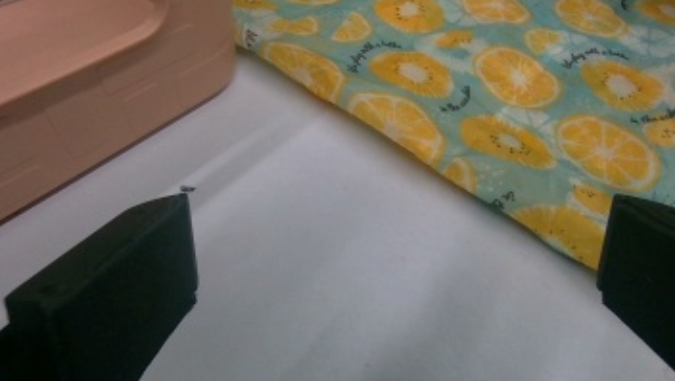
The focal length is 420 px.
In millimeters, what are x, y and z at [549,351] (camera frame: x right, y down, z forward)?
(73, 56, 140)

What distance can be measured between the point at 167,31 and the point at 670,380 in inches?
8.62

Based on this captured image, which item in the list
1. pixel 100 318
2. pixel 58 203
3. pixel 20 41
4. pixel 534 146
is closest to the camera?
pixel 100 318

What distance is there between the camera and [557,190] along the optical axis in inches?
6.65

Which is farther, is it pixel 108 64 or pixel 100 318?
pixel 108 64

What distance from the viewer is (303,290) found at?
5.92 inches

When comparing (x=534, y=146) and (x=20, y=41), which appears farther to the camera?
(x=20, y=41)

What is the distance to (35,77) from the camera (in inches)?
5.23

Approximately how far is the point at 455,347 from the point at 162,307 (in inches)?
3.97

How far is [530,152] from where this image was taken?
7.33 inches

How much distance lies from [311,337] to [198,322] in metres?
0.038

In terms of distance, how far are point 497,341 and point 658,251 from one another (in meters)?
0.084

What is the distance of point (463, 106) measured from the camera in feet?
0.672

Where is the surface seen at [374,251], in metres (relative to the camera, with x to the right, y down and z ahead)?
(0.015, 0.024, 0.161)

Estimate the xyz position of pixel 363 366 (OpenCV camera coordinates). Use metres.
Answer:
(0.009, 0.057, 0.135)

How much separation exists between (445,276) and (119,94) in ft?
0.466

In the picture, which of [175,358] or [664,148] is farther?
[664,148]

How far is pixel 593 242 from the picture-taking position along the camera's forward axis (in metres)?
0.155

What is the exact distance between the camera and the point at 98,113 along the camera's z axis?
0.159 metres

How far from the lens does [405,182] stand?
0.182 meters

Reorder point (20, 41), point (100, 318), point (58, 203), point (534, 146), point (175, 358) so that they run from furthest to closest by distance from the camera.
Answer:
point (20, 41), point (534, 146), point (58, 203), point (175, 358), point (100, 318)

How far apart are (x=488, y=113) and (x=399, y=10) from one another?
10.2cm

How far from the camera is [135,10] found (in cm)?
24.4
